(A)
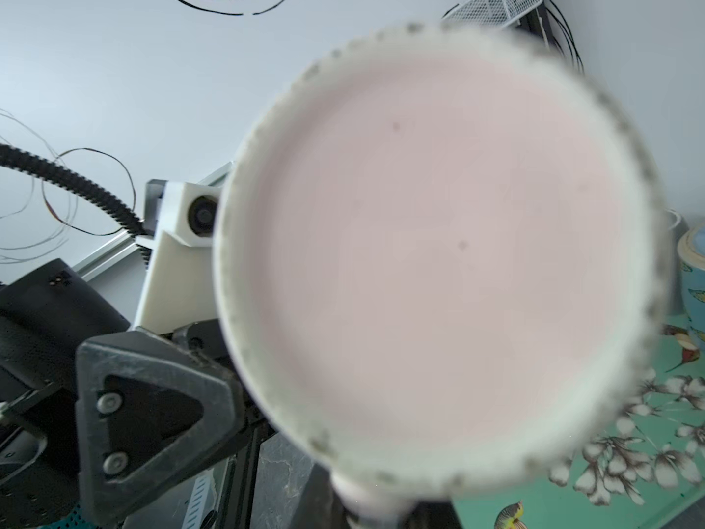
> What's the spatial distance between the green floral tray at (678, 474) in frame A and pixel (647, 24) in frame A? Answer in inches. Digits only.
18.2
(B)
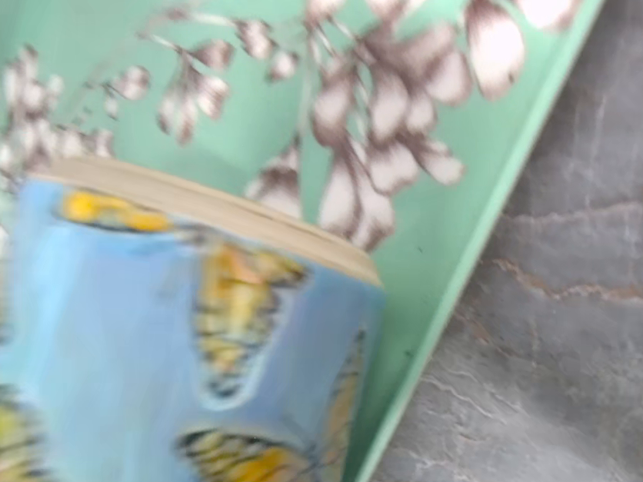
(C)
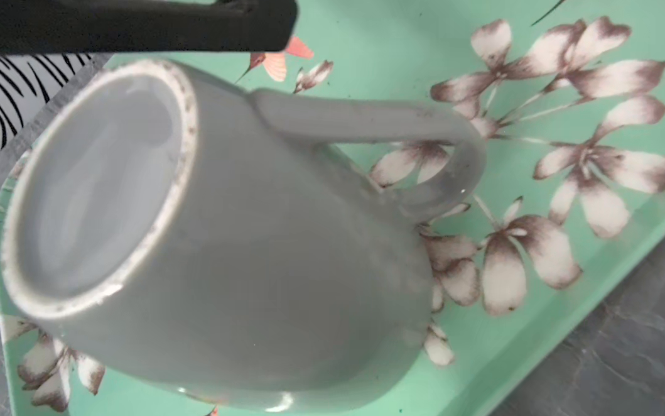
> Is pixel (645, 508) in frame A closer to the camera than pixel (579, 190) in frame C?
no
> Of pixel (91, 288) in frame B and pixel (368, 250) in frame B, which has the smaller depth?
pixel (91, 288) in frame B
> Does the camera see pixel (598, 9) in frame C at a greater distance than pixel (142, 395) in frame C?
no
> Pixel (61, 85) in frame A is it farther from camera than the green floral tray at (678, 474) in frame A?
yes
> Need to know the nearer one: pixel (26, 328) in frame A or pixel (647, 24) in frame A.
pixel (26, 328) in frame A
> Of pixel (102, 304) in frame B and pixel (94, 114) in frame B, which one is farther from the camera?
pixel (94, 114) in frame B
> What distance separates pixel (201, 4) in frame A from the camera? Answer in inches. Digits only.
17.6
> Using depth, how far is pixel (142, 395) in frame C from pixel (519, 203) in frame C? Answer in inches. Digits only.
7.2
